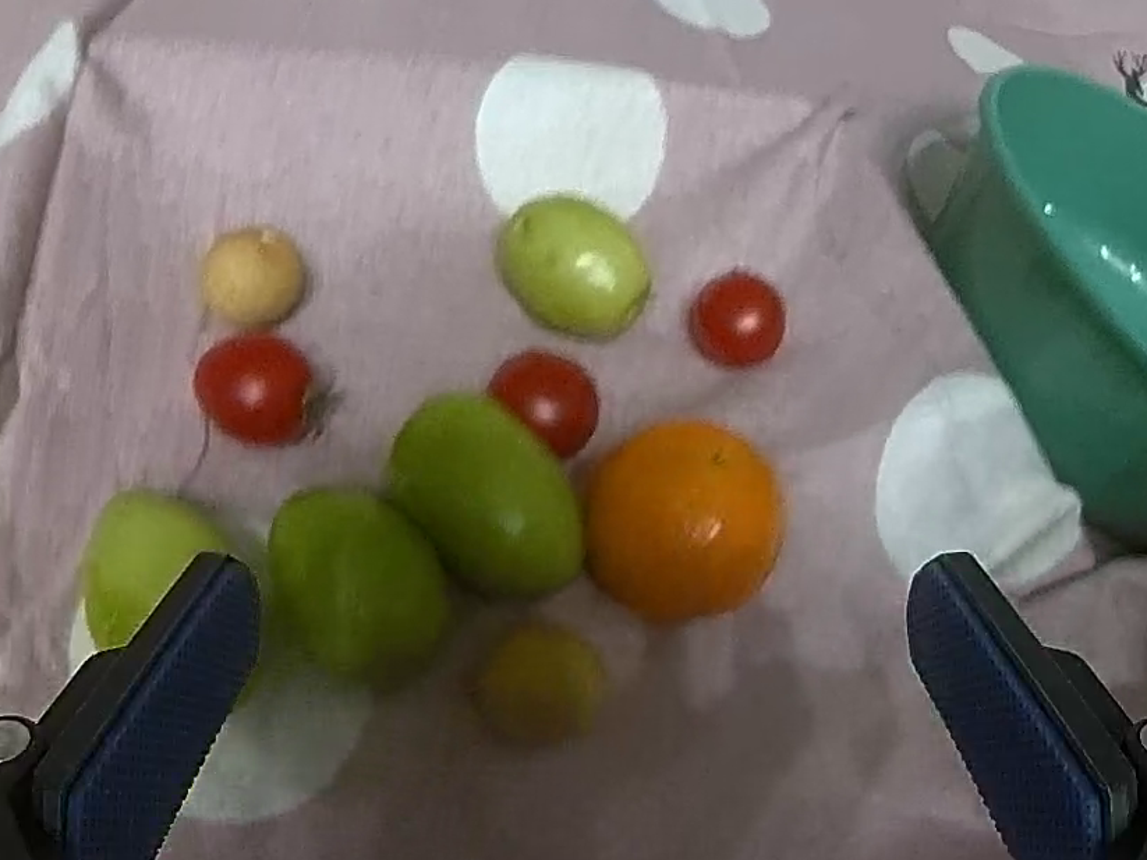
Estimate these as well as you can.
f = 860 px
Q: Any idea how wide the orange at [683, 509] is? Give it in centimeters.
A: approximately 4.3 centimeters
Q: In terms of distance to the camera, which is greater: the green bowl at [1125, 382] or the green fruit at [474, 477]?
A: the green bowl
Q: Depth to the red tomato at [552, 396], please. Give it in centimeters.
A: approximately 20.3 centimeters
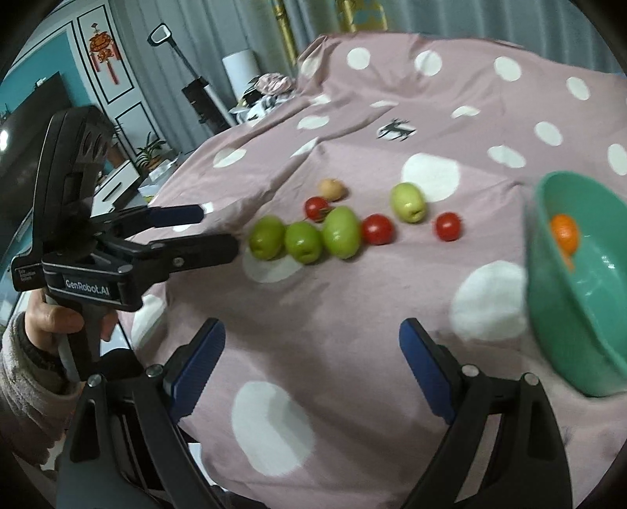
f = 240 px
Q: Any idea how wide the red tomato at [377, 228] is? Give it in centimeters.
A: approximately 3.0 centimeters
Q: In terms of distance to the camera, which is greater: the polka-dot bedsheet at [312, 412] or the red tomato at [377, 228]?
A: the red tomato
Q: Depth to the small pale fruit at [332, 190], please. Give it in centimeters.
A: approximately 26.2 centimeters
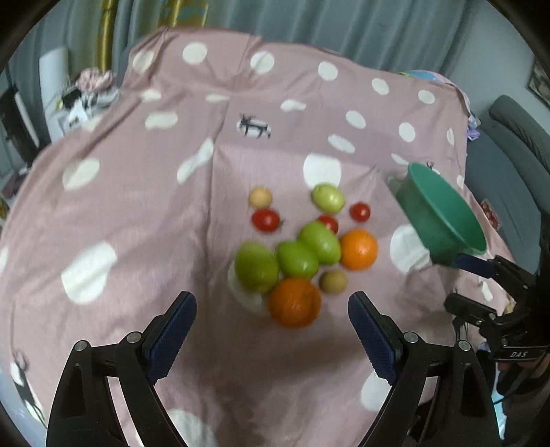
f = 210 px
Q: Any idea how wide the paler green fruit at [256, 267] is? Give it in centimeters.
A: approximately 3.8 centimeters
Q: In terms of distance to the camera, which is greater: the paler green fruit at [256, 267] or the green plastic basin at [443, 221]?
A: the green plastic basin
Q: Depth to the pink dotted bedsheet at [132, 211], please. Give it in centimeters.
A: approximately 20.1 centimeters
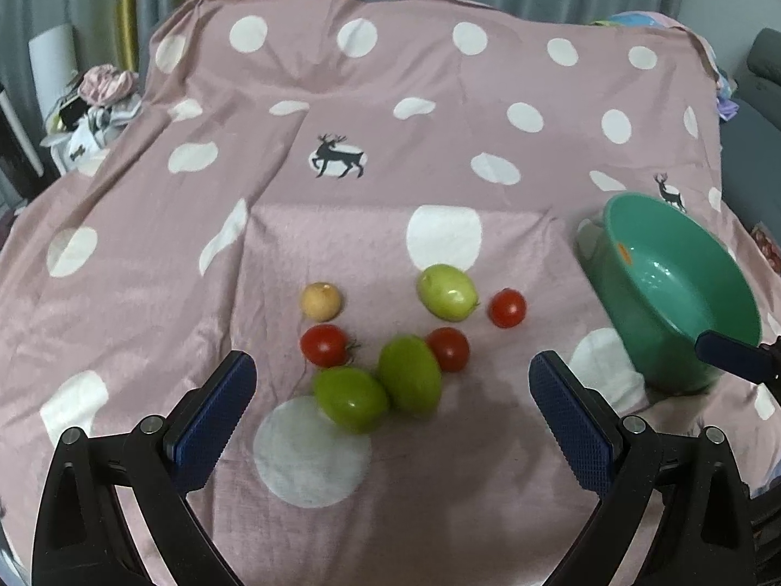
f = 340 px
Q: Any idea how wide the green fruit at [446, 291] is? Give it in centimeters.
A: approximately 4.4 centimeters
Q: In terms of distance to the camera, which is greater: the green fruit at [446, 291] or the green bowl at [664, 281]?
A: the green bowl
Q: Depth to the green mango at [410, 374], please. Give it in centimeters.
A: approximately 17.4 centimeters
